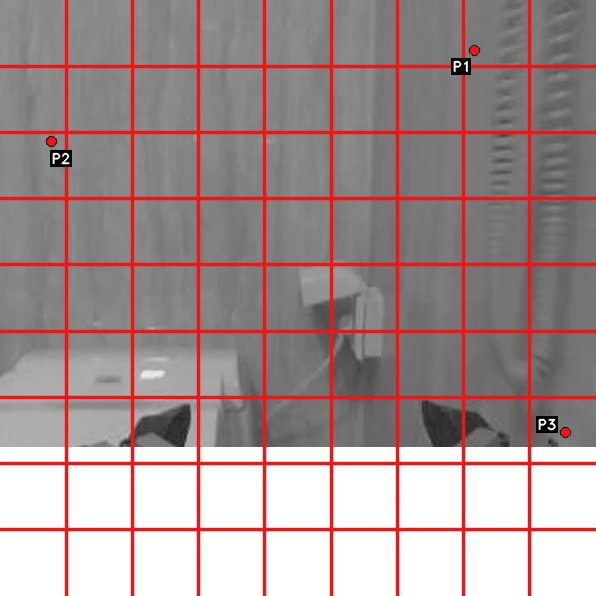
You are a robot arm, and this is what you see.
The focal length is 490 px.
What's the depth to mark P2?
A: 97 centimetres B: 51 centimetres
A
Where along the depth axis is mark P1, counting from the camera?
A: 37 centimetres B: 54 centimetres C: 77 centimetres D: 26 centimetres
B
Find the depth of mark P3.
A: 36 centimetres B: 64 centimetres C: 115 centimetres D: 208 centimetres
A
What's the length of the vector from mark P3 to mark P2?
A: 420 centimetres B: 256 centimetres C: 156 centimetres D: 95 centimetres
D
